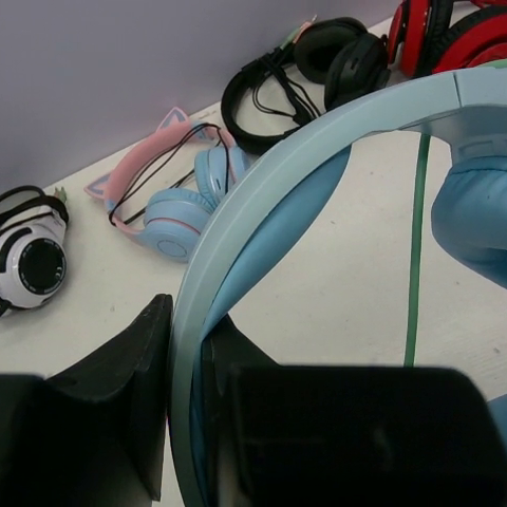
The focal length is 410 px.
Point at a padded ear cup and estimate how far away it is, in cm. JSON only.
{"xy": [176, 211], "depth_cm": 41.7}
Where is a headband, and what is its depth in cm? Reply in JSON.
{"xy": [466, 108], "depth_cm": 10.2}
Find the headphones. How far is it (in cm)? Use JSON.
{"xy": [13, 269], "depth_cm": 44.5}
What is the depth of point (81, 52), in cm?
47.4
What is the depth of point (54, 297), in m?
0.517
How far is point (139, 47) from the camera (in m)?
0.487
